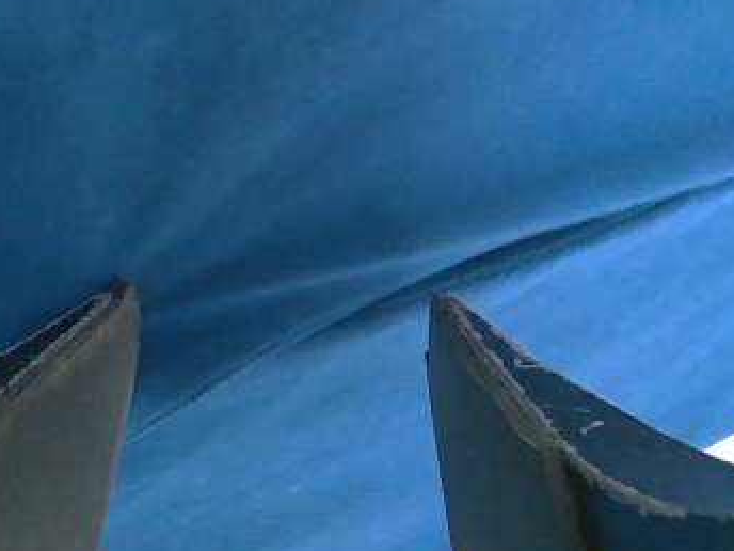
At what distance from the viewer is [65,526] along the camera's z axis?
111mm

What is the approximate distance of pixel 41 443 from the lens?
0.101 meters

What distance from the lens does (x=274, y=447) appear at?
0.195 meters

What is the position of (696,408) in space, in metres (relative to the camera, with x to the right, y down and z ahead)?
(0.108, 0.043, 0.286)

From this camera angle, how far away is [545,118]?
0.575ft

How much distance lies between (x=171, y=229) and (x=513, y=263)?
84mm

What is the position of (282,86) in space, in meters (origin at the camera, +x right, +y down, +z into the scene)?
(-0.014, -0.032, 0.140)

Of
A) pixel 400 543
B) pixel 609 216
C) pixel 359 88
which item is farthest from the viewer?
pixel 400 543

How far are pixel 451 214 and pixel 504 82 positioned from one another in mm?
29

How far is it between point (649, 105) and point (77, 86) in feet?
0.409

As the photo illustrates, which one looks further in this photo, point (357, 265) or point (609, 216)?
point (609, 216)

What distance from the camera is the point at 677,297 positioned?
240mm

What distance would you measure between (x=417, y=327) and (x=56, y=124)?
9.8cm

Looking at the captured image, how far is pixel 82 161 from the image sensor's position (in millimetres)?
129

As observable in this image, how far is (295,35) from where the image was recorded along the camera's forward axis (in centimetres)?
13.5

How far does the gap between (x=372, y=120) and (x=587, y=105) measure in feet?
0.174

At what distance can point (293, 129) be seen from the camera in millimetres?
147

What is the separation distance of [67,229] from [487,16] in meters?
0.084

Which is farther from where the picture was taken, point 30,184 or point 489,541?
point 30,184

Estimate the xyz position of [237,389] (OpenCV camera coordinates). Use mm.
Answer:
(-27, 24, 177)

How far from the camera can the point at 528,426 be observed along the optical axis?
9.0 centimetres

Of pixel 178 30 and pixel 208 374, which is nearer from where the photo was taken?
pixel 178 30

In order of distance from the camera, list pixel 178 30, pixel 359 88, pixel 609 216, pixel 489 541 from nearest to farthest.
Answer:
pixel 489 541 < pixel 178 30 < pixel 359 88 < pixel 609 216
